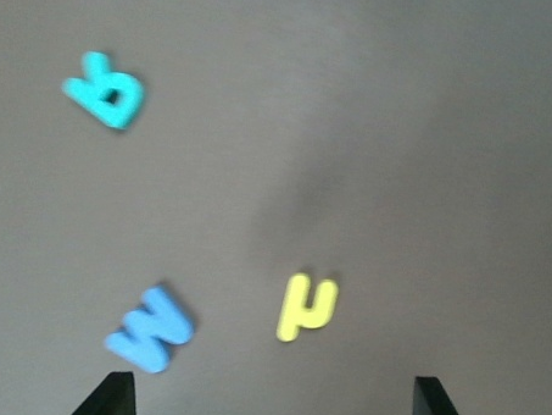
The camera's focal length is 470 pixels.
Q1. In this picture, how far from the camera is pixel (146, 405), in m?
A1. 0.247 m from the camera.

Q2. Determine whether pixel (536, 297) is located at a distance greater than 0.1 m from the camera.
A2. yes

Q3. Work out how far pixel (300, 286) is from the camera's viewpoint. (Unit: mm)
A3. About 235 mm from the camera.

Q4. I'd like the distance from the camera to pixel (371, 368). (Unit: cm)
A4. Looks like 23.9 cm.

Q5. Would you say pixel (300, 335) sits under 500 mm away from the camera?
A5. yes

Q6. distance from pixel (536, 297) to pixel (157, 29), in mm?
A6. Around 237 mm.

